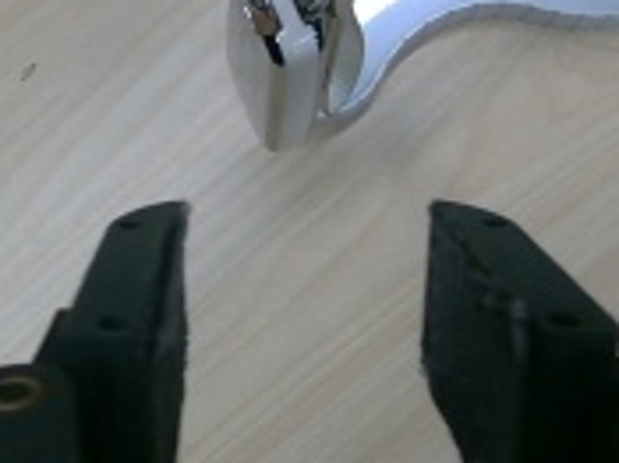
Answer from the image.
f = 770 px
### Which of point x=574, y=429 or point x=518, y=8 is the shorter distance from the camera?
point x=574, y=429

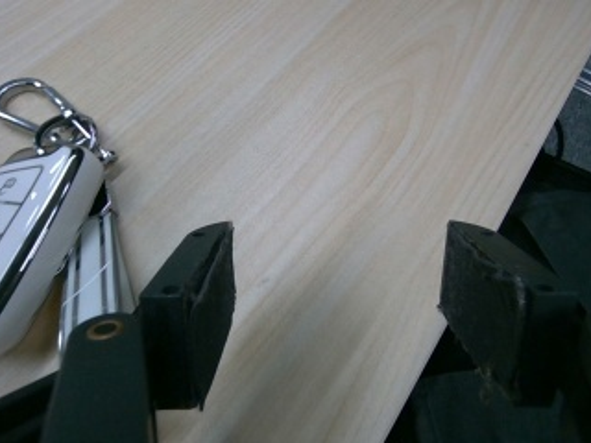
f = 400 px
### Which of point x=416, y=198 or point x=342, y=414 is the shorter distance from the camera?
point x=342, y=414

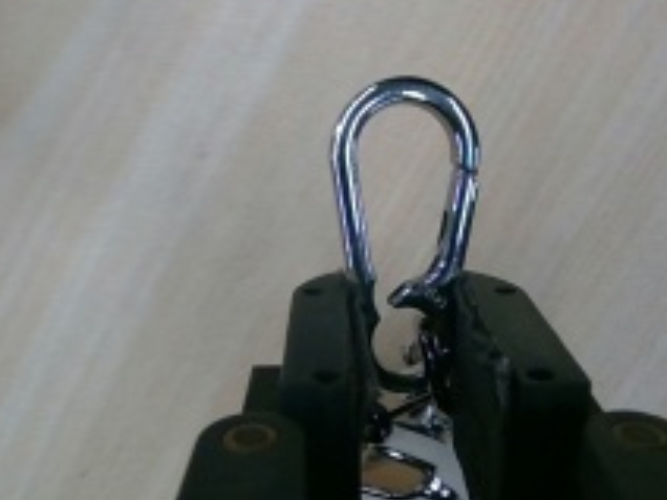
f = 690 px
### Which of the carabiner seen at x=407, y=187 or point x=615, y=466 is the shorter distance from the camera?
point x=615, y=466

